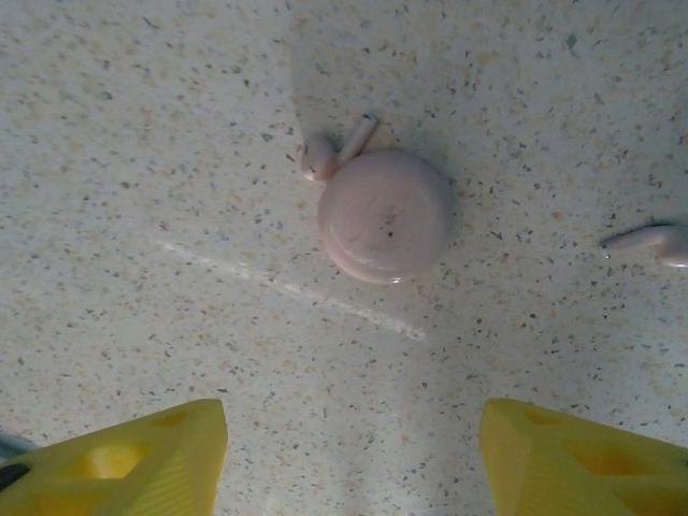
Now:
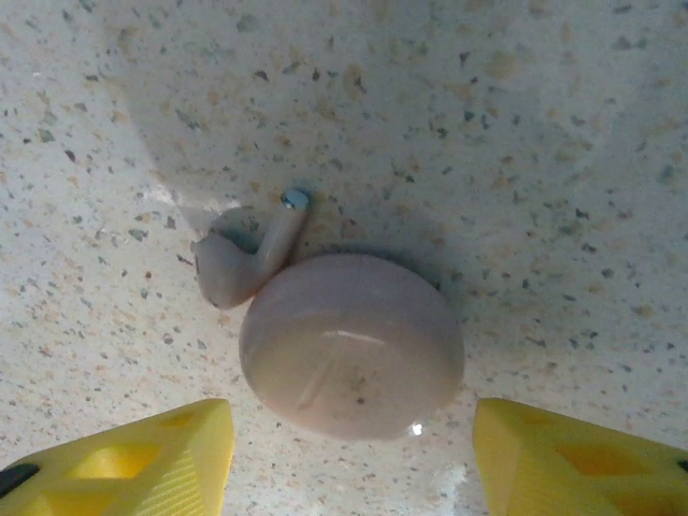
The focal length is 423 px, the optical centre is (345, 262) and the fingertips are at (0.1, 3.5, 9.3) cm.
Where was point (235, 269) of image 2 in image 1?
[326, 157]
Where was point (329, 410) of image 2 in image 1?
[369, 241]
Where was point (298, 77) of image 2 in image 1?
[384, 53]
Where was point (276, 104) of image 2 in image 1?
[370, 66]
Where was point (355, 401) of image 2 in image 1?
[387, 234]
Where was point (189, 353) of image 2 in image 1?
[269, 232]
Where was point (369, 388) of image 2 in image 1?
[397, 223]
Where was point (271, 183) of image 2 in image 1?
[356, 110]
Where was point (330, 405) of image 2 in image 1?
[371, 237]
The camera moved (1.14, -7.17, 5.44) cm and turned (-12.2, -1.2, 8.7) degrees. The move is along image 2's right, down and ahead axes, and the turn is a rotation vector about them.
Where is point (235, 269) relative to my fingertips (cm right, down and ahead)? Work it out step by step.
Same point in image 1: (326, 157)
Lens distortion: small
Corrected for the turn = (326, 157) rotated by (12.2, 1.2, -8.7) degrees = (310, 59)
Parallax in y = 59 - 269 = -210 px
Pixels from centre = 59 - 262 = -203 px
Depth = (focal length * move down - pixels from centre * move ahead) / parallax = (423 * (-7.17) - (-203) * 5.44) / (-210) = (-3032.91 - (-1104.32)) / (-210) = -1928.59 / (-210) = 9.2 cm
Right of the camera = (x - centre x) * depth / focal length = (235 - 345) * 9.2 / 423 = -2.4 cm
Down from the camera = (y - centre y) * depth / focal length = (269 - 262) * 9.2 / 423 = 0.2 cm
From the fingertips = (right, down, depth) - fingertips = (-2.4, 0.2, 9.2) - (0.1, 3.5, 9.3) = (-2.5, -3.3, -0.1) cm
Between the fingers? no
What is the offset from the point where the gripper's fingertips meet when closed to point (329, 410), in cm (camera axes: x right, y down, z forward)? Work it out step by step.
Same point in image 1: (369, 241)
Lens distortion: small
Corrected for the turn = (369, 241) rotated by (12.2, 1.2, -8.7) degrees = (368, 144)
Parallax in y = 144 - 410 = -266 px
Pixels from centre = 144 - 262 = -118 px
Depth = (focal length * move down - pixels from centre * move ahead) / parallax = (423 * (-7.17) - (-118) * 5.44) / (-266) = (-3032.91 - (-641.92)) / (-266) = -2390.99 / (-266) = 9.0 cm
Right of the camera = (x - centre x) * depth / focal length = (329 - 345) * 9.0 / 423 = -0.3 cm
Down from the camera = (y - centre y) * depth / focal length = (410 - 262) * 9.0 / 423 = 3.1 cm
From the fingertips = (right, down, depth) - fingertips = (-0.3, 3.1, 9.0) - (0.1, 3.5, 9.3) = (-0.4, -0.4, -0.3) cm
Between the fingers? yes
